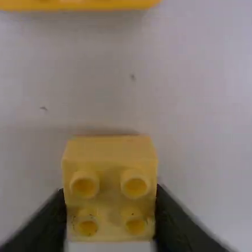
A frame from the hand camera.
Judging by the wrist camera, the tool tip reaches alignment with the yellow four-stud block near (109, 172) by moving up.
